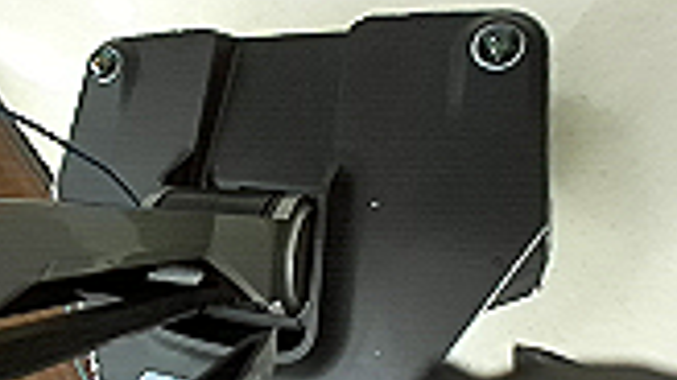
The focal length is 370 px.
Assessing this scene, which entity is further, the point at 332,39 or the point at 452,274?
the point at 332,39

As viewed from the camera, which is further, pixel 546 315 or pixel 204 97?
pixel 546 315

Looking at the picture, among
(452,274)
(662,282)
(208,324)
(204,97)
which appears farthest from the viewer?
(662,282)

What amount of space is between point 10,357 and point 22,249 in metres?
0.045

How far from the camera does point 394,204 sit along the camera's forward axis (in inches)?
15.73

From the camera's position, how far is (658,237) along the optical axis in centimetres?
57.4

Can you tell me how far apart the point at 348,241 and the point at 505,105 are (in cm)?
22.2

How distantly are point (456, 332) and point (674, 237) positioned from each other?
454 mm

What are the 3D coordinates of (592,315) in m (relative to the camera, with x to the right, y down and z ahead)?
(0.398, 0.198, 0.585)

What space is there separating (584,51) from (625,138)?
0.160m

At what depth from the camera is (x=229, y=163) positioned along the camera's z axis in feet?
1.627

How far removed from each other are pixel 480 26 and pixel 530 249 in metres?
0.248

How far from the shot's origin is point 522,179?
0.383 meters

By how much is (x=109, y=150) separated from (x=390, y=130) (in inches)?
15.39

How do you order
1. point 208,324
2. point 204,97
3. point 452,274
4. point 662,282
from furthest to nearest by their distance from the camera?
point 662,282 → point 204,97 → point 208,324 → point 452,274

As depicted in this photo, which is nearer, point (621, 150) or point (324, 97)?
point (324, 97)

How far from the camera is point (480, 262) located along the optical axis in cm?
37.3

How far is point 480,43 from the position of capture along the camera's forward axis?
0.407 m

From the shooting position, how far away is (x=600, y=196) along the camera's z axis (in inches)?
23.53

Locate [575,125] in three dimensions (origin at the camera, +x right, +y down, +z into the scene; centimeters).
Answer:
(39.0, -10.6, 61.3)

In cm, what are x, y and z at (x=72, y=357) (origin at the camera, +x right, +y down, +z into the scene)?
(-13.0, 8.2, 18.1)

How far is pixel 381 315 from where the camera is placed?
378 millimetres

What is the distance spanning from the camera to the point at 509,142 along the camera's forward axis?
0.391 meters
